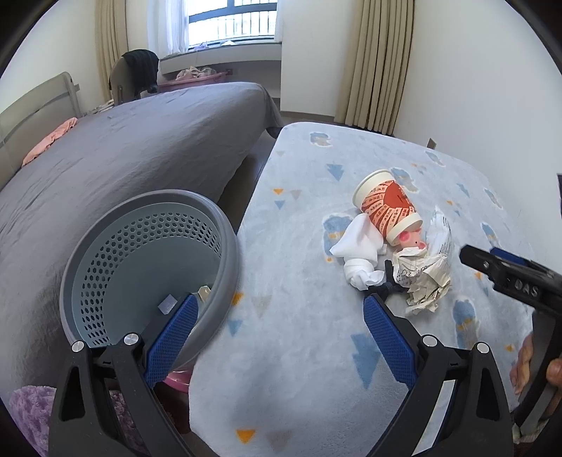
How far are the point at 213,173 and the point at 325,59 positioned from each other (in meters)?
1.581

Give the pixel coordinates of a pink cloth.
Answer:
[48, 142]

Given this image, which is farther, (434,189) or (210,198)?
(210,198)

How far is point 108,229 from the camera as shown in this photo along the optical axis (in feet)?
0.865

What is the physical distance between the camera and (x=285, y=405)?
0.137 metres

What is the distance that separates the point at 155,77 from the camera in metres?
1.261

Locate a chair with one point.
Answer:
(121, 79)

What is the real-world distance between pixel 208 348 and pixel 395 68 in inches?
78.00

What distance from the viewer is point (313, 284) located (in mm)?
218

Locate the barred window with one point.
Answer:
(231, 17)

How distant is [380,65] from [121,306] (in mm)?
2008

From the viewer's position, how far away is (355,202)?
0.275 meters

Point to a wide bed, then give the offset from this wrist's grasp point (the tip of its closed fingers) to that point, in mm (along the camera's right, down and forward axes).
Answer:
(133, 148), offset (-357, -246, 269)

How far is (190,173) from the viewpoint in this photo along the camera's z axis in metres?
0.507

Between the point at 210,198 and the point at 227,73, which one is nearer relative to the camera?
the point at 210,198

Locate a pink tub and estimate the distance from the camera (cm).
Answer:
(200, 81), 157.0 cm

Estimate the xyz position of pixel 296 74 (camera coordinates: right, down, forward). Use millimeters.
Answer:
(130, -1403, 1500)

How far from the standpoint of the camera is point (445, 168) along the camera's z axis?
1.426 ft

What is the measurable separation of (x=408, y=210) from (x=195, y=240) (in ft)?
1.038

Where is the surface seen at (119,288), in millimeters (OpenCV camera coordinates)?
(-286, 94, 294)

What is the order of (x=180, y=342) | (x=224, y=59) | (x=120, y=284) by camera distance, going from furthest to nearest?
(x=224, y=59), (x=120, y=284), (x=180, y=342)

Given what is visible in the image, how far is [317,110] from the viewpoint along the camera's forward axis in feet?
5.664
